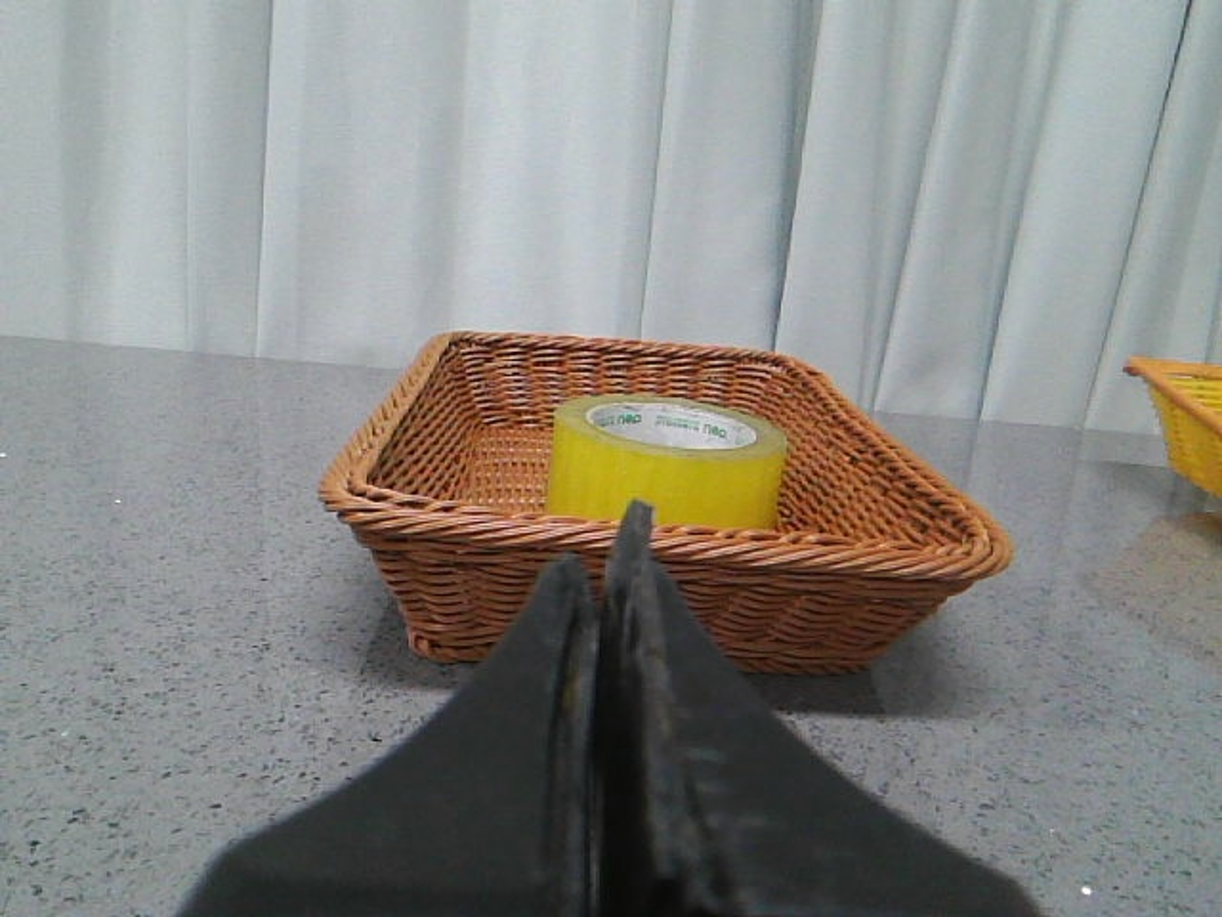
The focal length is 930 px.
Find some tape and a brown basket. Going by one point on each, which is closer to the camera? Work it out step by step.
Tape: pixel (667, 461), depth ≈ 39.3 cm
Brown basket: pixel (480, 526), depth ≈ 29.7 cm
Comparison: 29.7 < 39.3
Closer to the camera: brown basket
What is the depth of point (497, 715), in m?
0.081
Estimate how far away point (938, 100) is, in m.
0.753
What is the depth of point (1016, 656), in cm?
39.3
